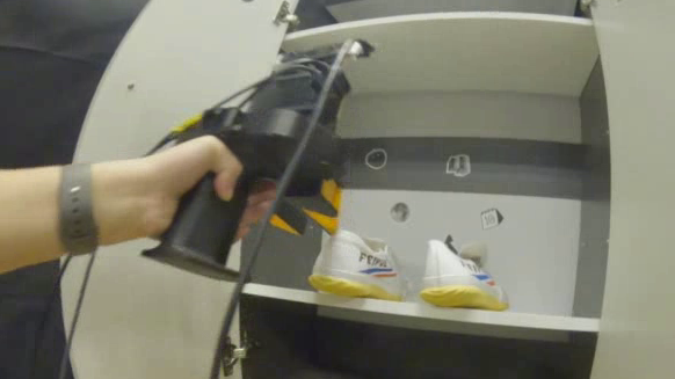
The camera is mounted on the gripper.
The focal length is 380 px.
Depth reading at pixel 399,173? 715 mm
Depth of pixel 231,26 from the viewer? 480 mm
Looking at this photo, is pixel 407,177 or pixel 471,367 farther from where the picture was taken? pixel 407,177
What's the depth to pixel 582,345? 365 mm
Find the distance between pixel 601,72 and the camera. 415 mm
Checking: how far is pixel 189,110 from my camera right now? 430 mm
